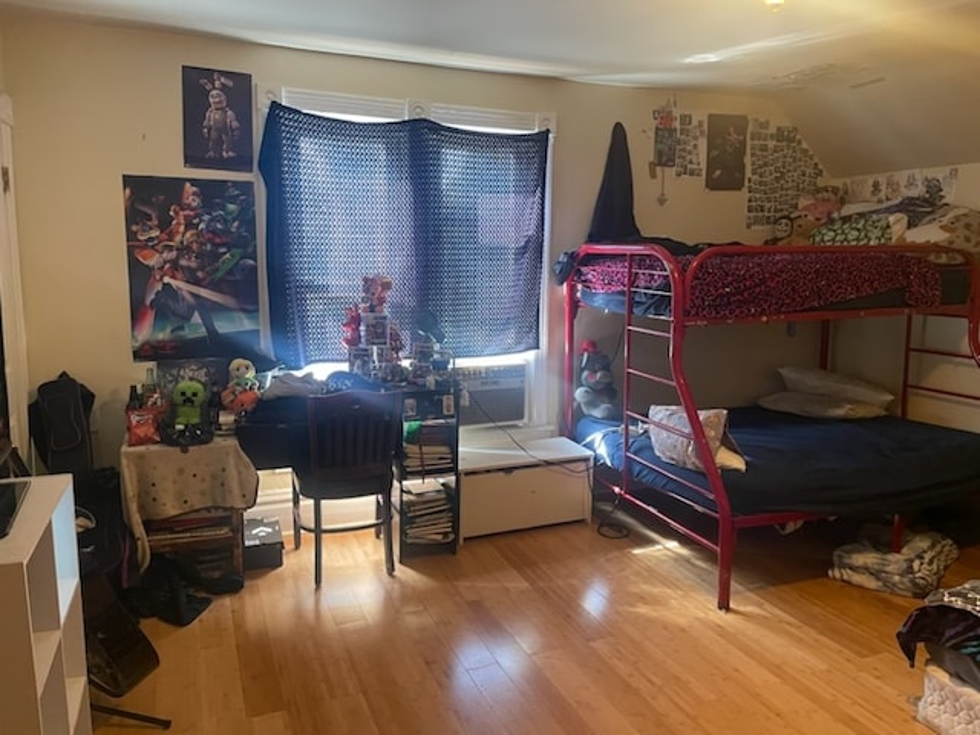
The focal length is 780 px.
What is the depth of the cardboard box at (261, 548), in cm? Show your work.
Edge pixels: (263, 517), (263, 571)
Real span ≈ 24.0 cm
Span in pixels = 571 - 517 = 54 px
Depth = focal length * real span / span in pixels = 780 * 24.0 / 54 = 346.7 cm
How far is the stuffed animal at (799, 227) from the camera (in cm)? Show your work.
Edge pixels: (778, 222), (821, 222)
Real span ≈ 26.1 cm
Span in pixels = 821 - 778 = 43 px
Depth = focal length * real span / span in pixels = 780 * 26.1 / 43 = 473.4 cm
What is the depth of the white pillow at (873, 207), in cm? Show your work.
Edge pixels: (841, 209), (895, 203)
Real span ≈ 32.0 cm
Span in pixels = sqrt((895 - 841)^2 + (209 - 203)^2) = 54 px
Depth = focal length * real span / span in pixels = 780 * 32.0 / 54 = 462.2 cm
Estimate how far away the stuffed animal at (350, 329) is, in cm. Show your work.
Edge pixels: (351, 306), (351, 348)
Real span ≈ 19.6 cm
Span in pixels = 348 - 306 = 42 px
Depth = focal length * real span / span in pixels = 780 * 19.6 / 42 = 364.0 cm
